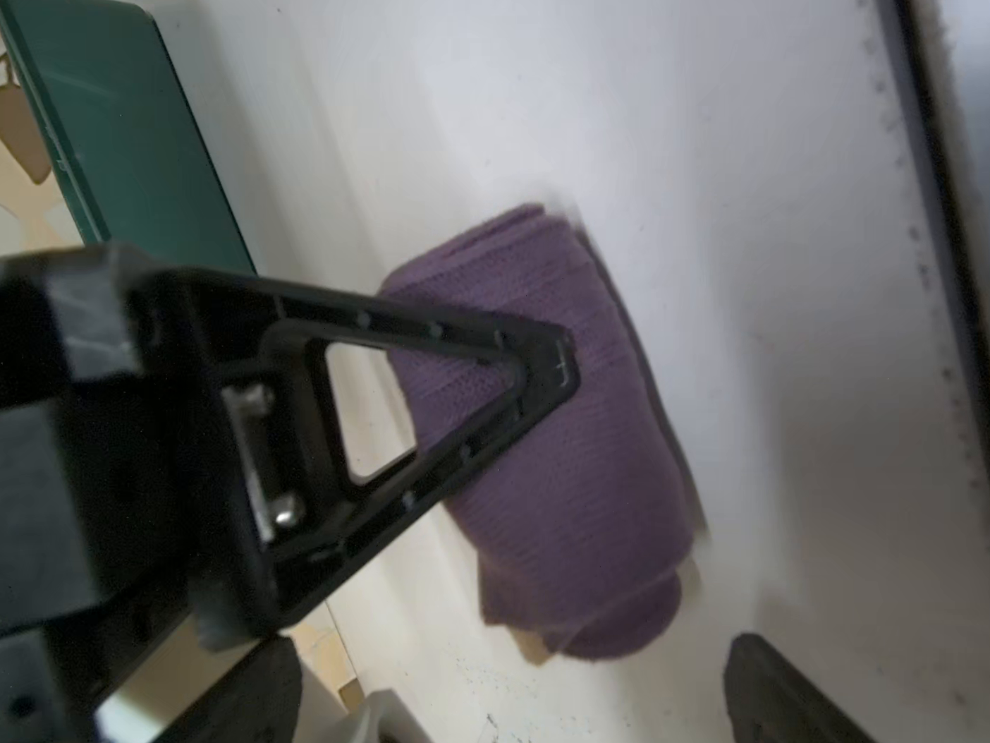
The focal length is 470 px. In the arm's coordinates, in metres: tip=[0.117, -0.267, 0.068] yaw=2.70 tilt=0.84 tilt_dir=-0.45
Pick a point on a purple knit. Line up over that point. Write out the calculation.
Purple knit: pixel (574, 518)
Going straight down, the gripper lands at: (579, 604)
Offset right in the image ≈ -0.008 m
Offset up in the image ≈ 0.014 m
Image right, in the arm's axes = (cos(yaw), sin(yaw)) = (cos(2.70), sin(2.70)) = (-0.904, 0.427)
Image up, in the arm's axes = (-sin(yaw), cos(yaw)) = (-0.427, -0.904)
Move = offset right × image right + offset up × image up = -0.008 × (-0.904, 0.427) + 0.014 × (-0.427, -0.904) = (0.001, -0.016) m
Target = tip + move = (0.117, -0.267) + (0.001, -0.016) = (0.118, -0.283) m
Distance to move = √(0.001² + (-0.016)²) = 0.016 m
Already lined up (within 0.02 m)? 0.016 < 0.02, so yes
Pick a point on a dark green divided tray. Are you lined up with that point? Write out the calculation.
Dark green divided tray: pixel (137, 177)
Going straight down, the gripper lands at: (579, 604)
Offset right in the image ≈ -0.382 m
Offset up in the image ≈ 0.067 m
Image right, in the arm's axes = (cos(yaw), sin(yaw)) = (cos(2.70), sin(2.70)) = (-0.904, 0.427)
Image up, in the arm's axes = (-sin(yaw), cos(yaw)) = (-0.427, -0.904)
Move = offset right × image right + offset up × image up = -0.382 × (-0.904, 0.427) + 0.067 × (-0.427, -0.904) = (0.317, -0.224) m
Target = tip + move = (0.117, -0.267) + (0.317, -0.224) = (0.434, -0.491) m
Distance to move = √(0.317² + (-0.224)²) = 0.388 m
Lined up (within 0.02 m)? 0.388 ≥ 0.02, so no
